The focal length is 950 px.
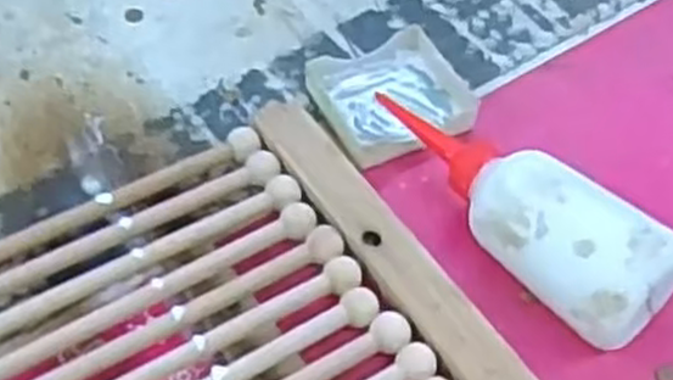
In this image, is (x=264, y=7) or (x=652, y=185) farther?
(x=264, y=7)

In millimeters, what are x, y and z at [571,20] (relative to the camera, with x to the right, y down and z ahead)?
(146, -105, 583)

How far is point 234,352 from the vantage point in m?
0.437

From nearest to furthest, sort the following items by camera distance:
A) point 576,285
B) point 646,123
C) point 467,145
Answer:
point 576,285 < point 467,145 < point 646,123

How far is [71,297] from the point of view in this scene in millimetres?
457

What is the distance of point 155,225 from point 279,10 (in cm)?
17.3

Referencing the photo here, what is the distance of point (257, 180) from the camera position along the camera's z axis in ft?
1.603

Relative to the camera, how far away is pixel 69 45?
21.97 inches

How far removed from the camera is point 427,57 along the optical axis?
1.790ft

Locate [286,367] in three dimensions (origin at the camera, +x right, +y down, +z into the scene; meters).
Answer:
(-0.023, 0.081, 0.435)

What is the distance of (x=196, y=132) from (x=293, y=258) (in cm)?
10.3

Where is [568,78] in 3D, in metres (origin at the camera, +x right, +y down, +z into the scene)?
(0.137, -0.066, 0.555)

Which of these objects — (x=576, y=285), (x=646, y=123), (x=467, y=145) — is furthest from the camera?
(x=646, y=123)

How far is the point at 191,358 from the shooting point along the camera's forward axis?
43.3 cm

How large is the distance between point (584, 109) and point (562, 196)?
0.127 metres

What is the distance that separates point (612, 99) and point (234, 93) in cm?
21.9

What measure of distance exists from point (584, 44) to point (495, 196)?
0.575 feet

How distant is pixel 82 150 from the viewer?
510mm

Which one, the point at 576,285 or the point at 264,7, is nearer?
the point at 576,285

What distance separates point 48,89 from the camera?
536mm

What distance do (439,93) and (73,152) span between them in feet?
0.668

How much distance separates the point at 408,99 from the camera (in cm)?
53.7
